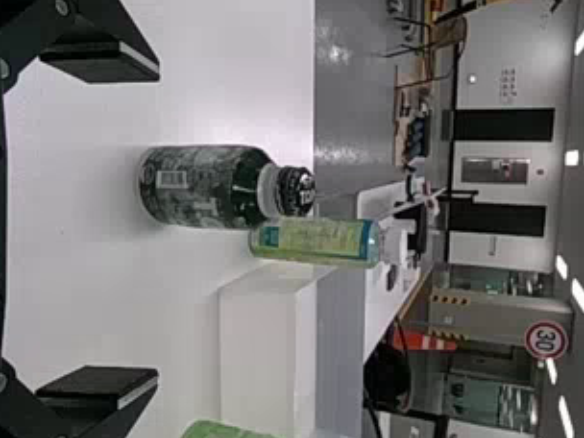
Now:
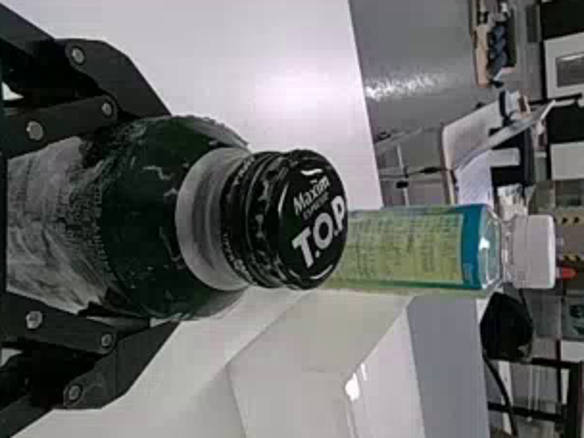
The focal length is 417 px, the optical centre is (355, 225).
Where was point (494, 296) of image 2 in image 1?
[380, 345]
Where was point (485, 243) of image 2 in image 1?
[372, 240]
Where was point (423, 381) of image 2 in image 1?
[320, 362]
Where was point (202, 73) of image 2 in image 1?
[238, 126]
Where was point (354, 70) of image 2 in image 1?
[310, 138]
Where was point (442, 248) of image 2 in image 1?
[351, 237]
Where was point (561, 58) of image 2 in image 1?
[466, 159]
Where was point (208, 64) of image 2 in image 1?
[242, 121]
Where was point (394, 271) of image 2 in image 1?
[324, 246]
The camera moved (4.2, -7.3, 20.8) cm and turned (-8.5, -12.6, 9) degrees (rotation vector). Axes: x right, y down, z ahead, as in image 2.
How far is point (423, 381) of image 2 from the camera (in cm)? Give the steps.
Match in image 1: (320, 362)
Lens distortion: small
Without the rotation = (320, 362) rotated by (8.5, 12.6, -9) degrees = (428, 294)
Disparity in y = 294 − 381 = -87 px
Pixels from centre = 294 − 225 = 69 px
Depth = (focal length × move down − pixels from centre × move ahead) ÷ disparity = (417 × (-7.3) − 69 × 20.8) ÷ (-87) = (-3044.1 − 1435.2) ÷ (-87) = -4479.3 ÷ (-87) = 51.5 cm
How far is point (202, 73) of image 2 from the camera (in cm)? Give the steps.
Match in image 1: (238, 126)
Lens distortion: small
Without the rotation = (238, 126) rotated by (8.5, 12.6, -9) degrees = (311, 76)
Disparity in x = 311 − 202 = 109 px
Pixels from centre = 311 − 355 = -44 px
Depth = (focal length × move right − pixels from centre × move ahead) ÷ disparity = (417 × 4.2 − (-44) × 20.8) ÷ 109 = (1751.4 − (-915.2)) ÷ 109 = 2666.6 ÷ 109 = 24.5 cm
